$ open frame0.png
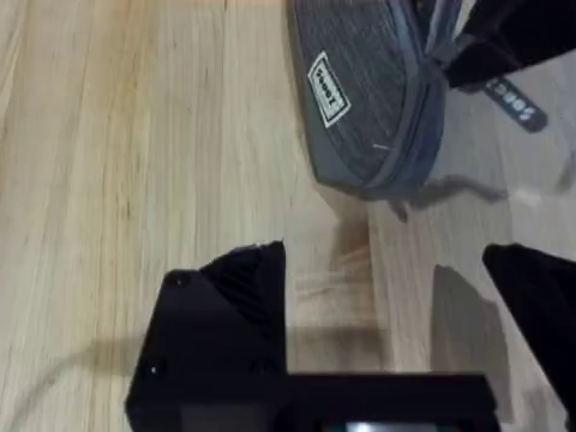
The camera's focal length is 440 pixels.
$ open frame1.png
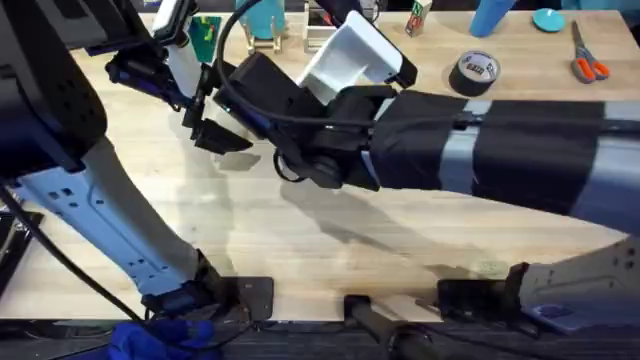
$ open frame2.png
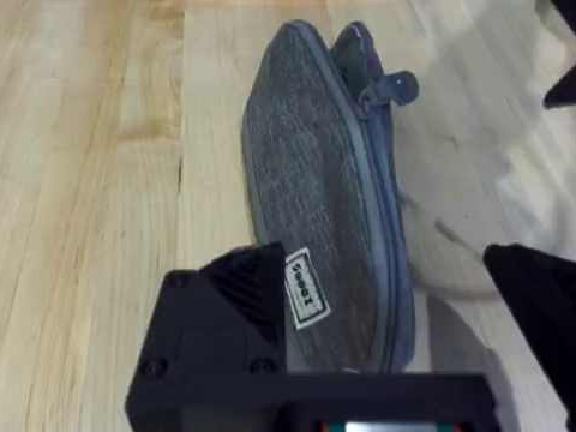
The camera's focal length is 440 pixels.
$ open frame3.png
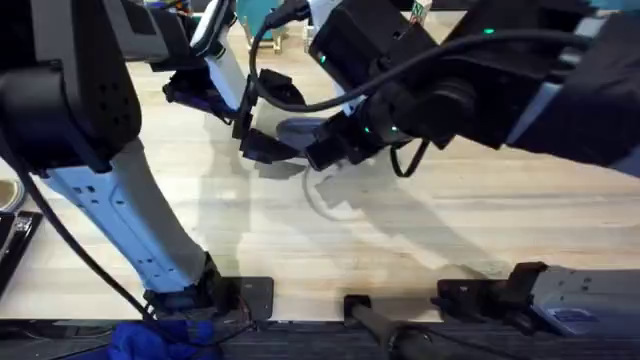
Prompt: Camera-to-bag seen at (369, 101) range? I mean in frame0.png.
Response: ~226 mm

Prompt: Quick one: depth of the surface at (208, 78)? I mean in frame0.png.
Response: ~293 mm

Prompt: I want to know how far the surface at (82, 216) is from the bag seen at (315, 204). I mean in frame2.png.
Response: ~160 mm

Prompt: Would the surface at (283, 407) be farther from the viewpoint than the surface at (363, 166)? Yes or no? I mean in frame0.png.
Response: No

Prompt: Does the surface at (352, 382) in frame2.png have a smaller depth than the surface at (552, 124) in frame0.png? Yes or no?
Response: Yes

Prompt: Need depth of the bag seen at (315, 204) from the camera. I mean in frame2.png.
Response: ~222 mm

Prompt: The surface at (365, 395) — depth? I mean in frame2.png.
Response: ~84 mm

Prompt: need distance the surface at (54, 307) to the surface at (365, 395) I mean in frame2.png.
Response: ~224 mm

